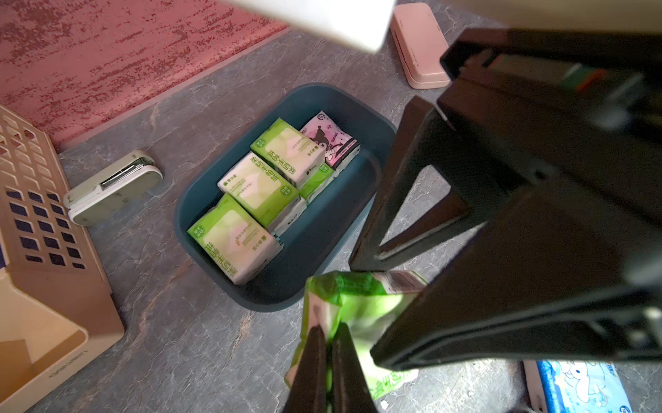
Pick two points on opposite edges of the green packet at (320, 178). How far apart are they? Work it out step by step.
Real span ≈ 5.0 cm
Edges: (302, 197), (331, 168)
Apparent span = √((331 - 302)² + (197 - 168)²) = 41 px
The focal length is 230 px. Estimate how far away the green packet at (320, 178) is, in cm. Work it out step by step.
Distance from the camera = focal length × real span / apparent span = 230 × 5.0 / 41 = 28.0 cm
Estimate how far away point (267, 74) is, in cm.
39.3
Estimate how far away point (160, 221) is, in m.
0.299
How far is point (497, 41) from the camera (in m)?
0.080
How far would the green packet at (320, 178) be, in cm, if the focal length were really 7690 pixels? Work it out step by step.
Distance from the camera = focal length × real span / apparent span = 7690 × 5.0 / 41 = 937.8 cm
